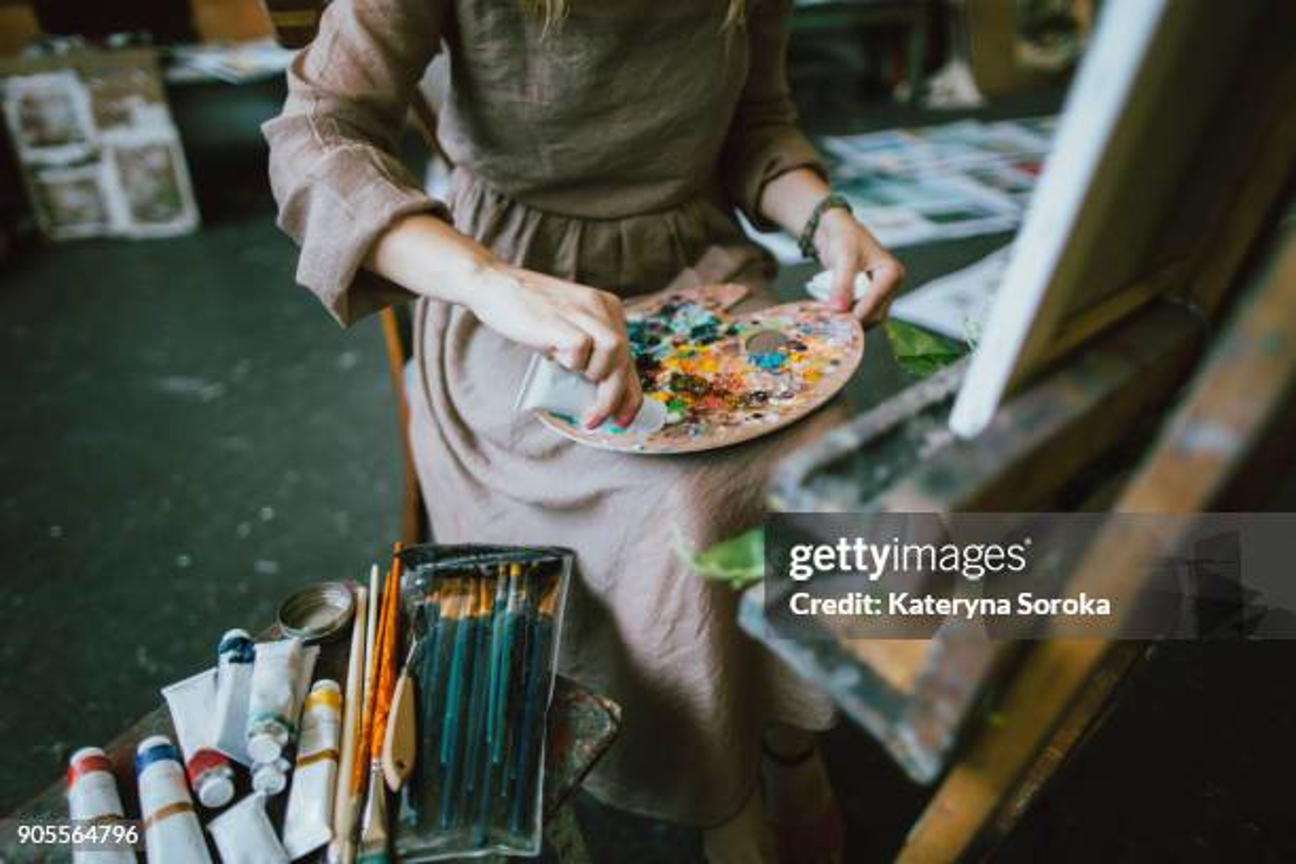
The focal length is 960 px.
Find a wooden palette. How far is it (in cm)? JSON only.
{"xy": [729, 369], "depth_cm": 79.8}
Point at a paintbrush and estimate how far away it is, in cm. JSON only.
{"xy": [532, 704], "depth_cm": 70.3}
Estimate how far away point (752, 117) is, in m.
1.058
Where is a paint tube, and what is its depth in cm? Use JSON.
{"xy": [314, 771], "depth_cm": 67.1}
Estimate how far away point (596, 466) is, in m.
0.790
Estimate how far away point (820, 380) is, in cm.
77.2
